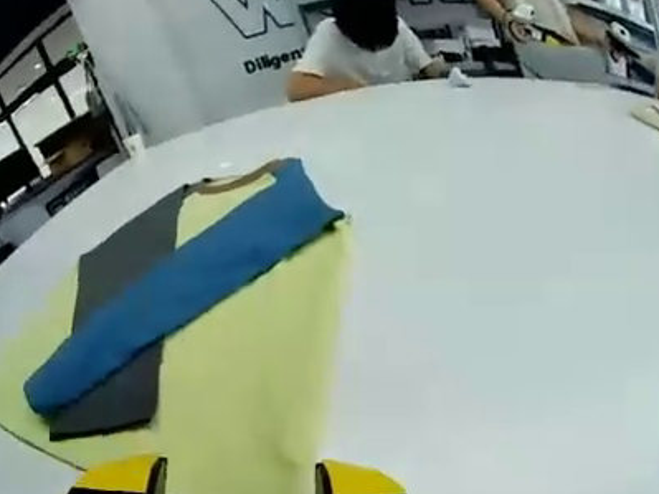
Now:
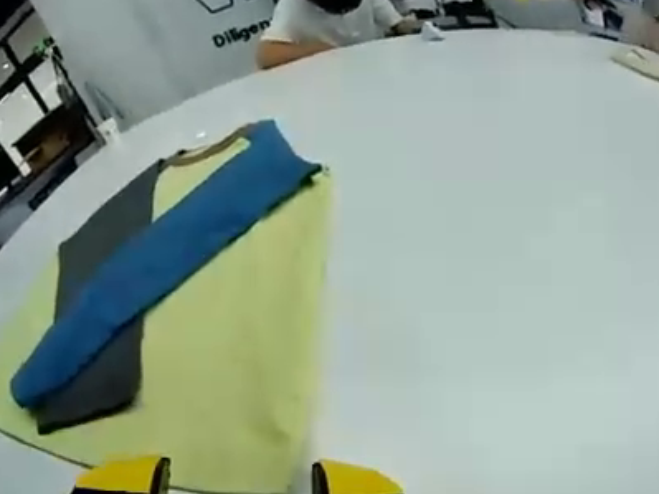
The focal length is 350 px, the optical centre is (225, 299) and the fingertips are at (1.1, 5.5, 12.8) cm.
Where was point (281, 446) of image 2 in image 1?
[289, 474]
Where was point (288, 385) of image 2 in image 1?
[299, 419]
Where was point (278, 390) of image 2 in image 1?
[289, 423]
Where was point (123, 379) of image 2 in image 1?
[139, 398]
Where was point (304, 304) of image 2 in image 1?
[319, 347]
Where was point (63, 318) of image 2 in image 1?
[81, 330]
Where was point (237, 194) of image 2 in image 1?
[260, 231]
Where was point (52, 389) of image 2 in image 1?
[66, 399]
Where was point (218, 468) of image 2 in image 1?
[228, 489]
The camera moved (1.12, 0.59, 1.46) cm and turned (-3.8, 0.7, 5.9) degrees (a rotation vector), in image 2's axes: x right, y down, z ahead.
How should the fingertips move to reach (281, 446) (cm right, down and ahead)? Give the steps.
Same point in image 1: (289, 474)
Lens distortion: too large to triangulate
Estimated depth ~ 13.3 cm
Right of the camera ~ 2.3 cm
Down from the camera ~ 6.0 cm
Offset = (right, down, depth) - fingertips = (2.3, 6.0, 13.3) - (1.1, 5.5, 12.8) = (1.2, 0.5, 0.5) cm
Would closing now pinch that exact spot? maybe
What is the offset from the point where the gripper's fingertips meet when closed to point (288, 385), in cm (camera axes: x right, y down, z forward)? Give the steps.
Same point in image 1: (299, 419)
Lens distortion: too large to triangulate
Estimated depth ~ 15.3 cm
Right of the camera = (x - centre x) * depth / focal length = (288 - 225) * 15.3 / 350 = 2.8 cm
Down from the camera = (y - centre y) * depth / focal length = (385 - 299) * 15.3 / 350 = 3.8 cm
Offset = (right, down, depth) - fingertips = (2.8, 3.8, 15.3) - (1.1, 5.5, 12.8) = (1.7, -1.7, 2.5) cm
Would closing now pinch that exact spot? no
